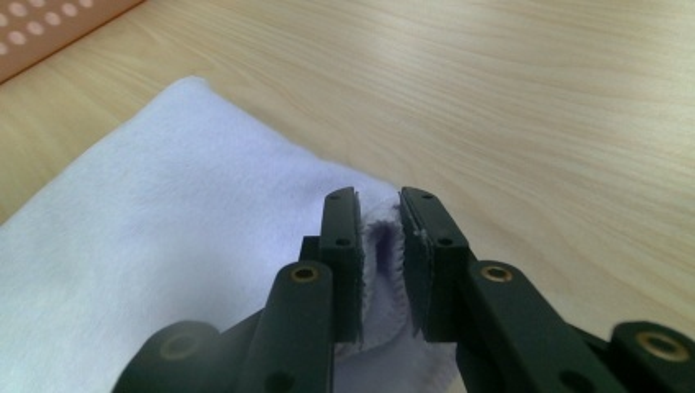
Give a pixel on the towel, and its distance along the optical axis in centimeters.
(164, 221), 16.9 cm
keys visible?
No
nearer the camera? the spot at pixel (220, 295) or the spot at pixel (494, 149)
The spot at pixel (220, 295)
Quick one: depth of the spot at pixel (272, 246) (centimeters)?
15.2 cm
